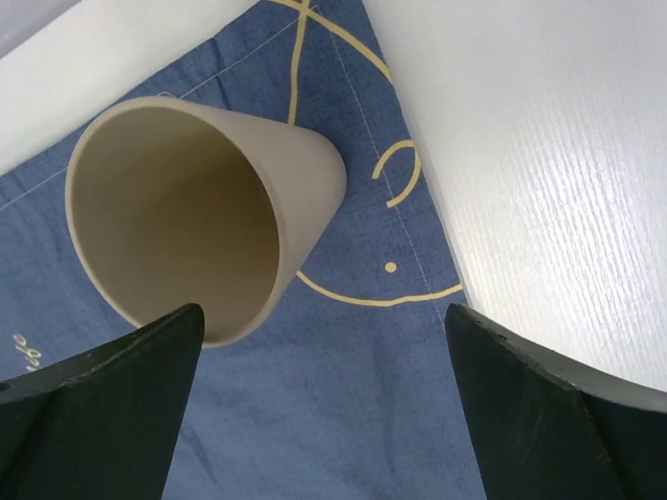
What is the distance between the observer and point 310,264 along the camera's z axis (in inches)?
10.44

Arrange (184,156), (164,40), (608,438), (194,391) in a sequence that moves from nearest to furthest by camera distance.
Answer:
(608,438) → (184,156) → (164,40) → (194,391)

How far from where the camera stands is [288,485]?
0.333 meters

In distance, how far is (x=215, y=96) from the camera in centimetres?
24.7

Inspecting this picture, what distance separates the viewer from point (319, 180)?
171 mm

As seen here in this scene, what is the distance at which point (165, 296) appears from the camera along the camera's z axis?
0.162m

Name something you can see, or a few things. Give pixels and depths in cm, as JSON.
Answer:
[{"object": "cup", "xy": [198, 208], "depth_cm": 19.5}]

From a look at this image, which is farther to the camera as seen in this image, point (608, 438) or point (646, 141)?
point (646, 141)

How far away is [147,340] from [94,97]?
0.240 m

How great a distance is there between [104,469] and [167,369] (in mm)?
34

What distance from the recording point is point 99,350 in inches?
3.85

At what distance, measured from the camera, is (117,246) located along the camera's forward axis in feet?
0.512

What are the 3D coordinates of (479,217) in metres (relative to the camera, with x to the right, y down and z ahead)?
(0.083, -0.021, 0.230)

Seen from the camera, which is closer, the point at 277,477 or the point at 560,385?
the point at 560,385

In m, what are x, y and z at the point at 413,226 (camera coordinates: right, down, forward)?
(0.047, -0.016, 0.239)

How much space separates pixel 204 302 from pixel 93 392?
86 mm

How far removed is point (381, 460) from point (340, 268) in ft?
0.497

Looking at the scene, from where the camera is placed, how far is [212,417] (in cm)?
33.1
